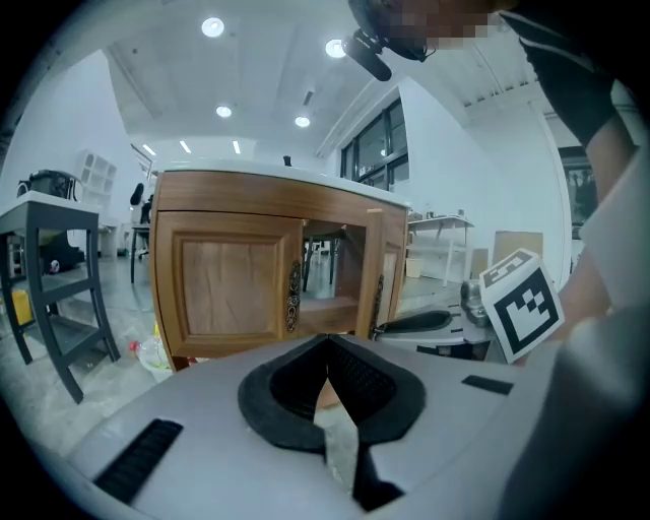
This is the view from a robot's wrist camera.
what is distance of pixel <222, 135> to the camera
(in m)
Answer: Approximately 4.337 m.
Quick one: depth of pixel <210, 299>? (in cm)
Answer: Approximately 23.8 cm.
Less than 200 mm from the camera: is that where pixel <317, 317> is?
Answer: Nope.
